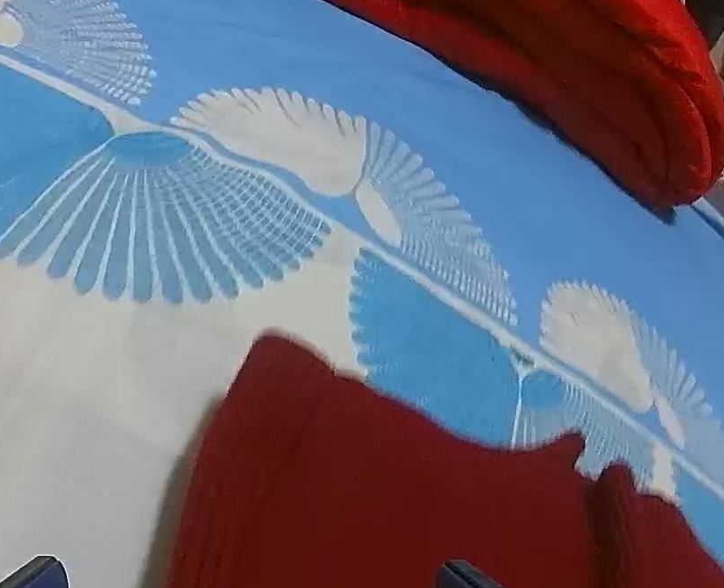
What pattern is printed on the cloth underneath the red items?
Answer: Fan or shell-like shapes
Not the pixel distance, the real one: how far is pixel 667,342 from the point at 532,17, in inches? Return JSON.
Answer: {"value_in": 15.1}
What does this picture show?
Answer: A dark red piece of knitwear and a bright red folded fabric item lie on a printed blue and white cloth, with two dark gripper tips at the bottom edge.
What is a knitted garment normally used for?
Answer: It is worn to keep the body warm.
